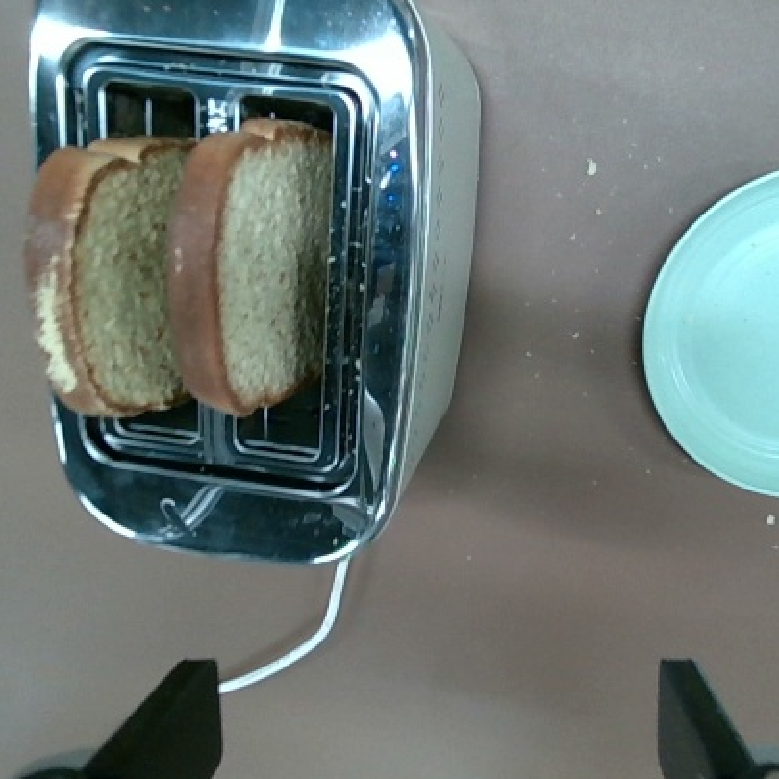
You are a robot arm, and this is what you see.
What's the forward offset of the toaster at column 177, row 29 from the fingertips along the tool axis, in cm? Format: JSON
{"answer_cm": 11.4}
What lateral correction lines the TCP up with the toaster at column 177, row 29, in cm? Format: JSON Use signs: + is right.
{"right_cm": -10.0}
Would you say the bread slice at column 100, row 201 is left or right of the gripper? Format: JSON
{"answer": "left"}
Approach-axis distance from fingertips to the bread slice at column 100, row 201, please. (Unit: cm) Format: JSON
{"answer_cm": 10.0}
